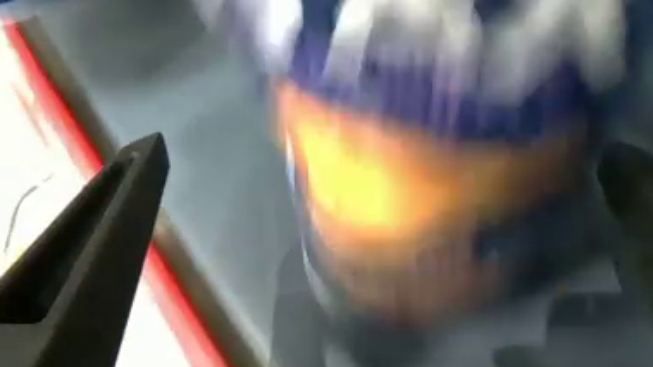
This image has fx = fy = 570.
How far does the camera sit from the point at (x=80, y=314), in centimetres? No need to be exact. roughly 8 centimetres
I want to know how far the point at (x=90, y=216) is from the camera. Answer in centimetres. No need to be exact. roughly 10 centimetres
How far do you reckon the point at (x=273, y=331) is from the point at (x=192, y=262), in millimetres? roughly 35 millimetres
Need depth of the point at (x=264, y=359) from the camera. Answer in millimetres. roughly 165 millimetres
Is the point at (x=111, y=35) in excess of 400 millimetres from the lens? no
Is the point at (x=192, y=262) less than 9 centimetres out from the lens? no
